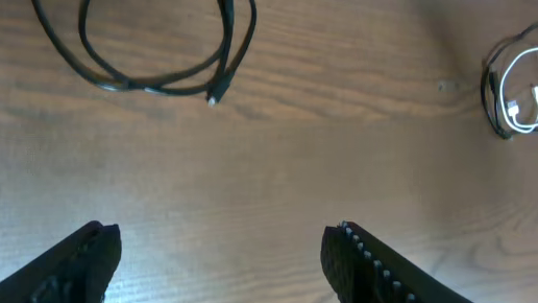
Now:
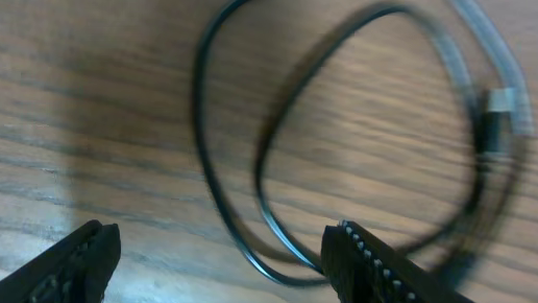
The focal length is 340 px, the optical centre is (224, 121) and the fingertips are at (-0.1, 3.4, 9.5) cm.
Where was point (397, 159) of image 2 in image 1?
[174, 21]
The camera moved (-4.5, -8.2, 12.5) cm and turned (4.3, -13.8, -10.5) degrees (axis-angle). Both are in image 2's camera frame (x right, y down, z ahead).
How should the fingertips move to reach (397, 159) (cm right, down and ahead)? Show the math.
Match in image 1: (174, 21)
Lens distortion: small
Corrected for the turn = (174, 21) rotated by (-4.3, 13.8, 10.5) degrees = (273, 48)
Shift in x = 273 - 397 = -124 px
Pixels from centre = 273 - 224 = 49 px
Depth = (focal length * move right - pixels from centre * move ahead) / shift = (340 * (-4.5) - 49 * 12.5) / (-124) = (-1530 - 612.5) / (-124) = -2142.5 / (-124) = 17.3 cm
Right of the camera = (x - centre x) * depth / focal length = (397 - 224) * 17.3 / 340 = 8.8 cm
Down from the camera = (y - centre y) * depth / focal length = (159 - 121) * 17.3 / 340 = 1.9 cm
Offset = (right, down, depth) - fingertips = (8.8, 1.9, 17.3) - (-0.1, 3.4, 9.5) = (8.9, -1.5, 7.8) cm
Between the fingers? no
